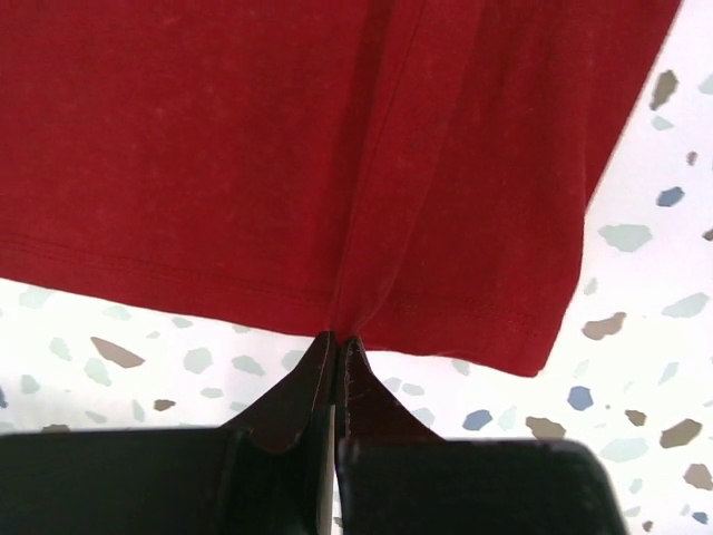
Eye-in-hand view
Operator: Is the deep red t-shirt at pixel (280, 134) out past 30 centimeters from the camera?
Robot: No
Operator: What's the camera depth reading for the spot at pixel (417, 103), in centimetres?
Robot: 15.3
Operator: How far does the spot at pixel (210, 105) lie from the point of view of this shot, in centimetres?
Robot: 16.6
Operator: What's the range from the camera to the spot at pixel (310, 371), in centimetres?
Robot: 10.5
